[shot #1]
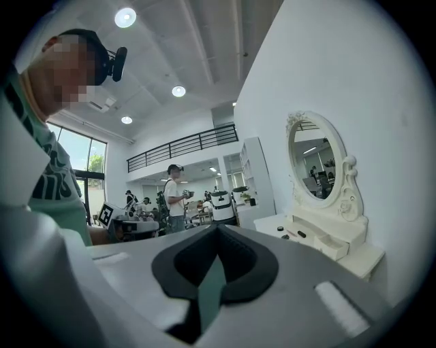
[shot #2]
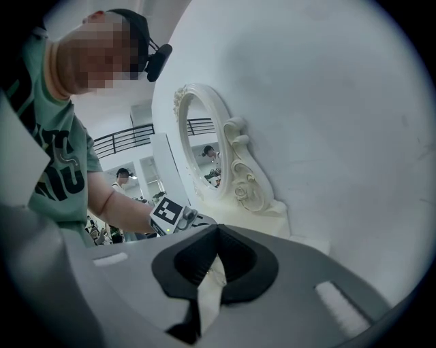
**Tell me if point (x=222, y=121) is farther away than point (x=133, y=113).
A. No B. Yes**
A

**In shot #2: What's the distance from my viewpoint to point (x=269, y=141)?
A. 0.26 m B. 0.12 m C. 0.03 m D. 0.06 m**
A

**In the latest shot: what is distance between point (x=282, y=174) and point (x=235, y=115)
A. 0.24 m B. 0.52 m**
A

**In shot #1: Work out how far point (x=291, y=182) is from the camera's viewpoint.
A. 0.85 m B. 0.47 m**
A

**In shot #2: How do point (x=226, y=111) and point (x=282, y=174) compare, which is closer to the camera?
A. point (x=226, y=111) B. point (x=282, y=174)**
B

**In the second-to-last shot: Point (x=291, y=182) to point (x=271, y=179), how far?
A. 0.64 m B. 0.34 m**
A

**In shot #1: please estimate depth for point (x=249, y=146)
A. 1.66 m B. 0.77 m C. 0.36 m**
A

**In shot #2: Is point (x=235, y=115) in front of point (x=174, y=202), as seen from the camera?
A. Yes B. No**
B

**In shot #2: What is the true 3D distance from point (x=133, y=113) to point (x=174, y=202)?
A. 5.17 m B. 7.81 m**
A

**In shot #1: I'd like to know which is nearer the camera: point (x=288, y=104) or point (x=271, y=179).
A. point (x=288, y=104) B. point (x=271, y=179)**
A

